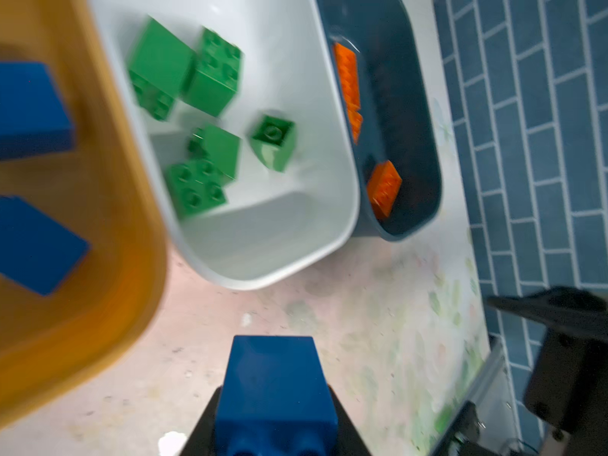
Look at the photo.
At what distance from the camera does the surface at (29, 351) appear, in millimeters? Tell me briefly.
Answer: The surface at (29, 351) sits 120 millimeters from the camera.
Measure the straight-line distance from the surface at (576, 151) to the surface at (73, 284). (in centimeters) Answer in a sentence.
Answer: In the real scene, the surface at (576, 151) and the surface at (73, 284) are separated by 73.2 centimeters, point to point.
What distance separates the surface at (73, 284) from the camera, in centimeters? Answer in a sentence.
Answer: The surface at (73, 284) has a depth from the camera of 13.9 centimeters.
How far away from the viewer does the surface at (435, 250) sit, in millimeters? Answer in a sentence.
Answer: The range from the camera to the surface at (435, 250) is 474 millimeters.
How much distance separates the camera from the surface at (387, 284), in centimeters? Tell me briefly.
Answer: The surface at (387, 284) is at a depth of 36.9 centimeters.
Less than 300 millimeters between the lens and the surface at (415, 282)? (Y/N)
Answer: N
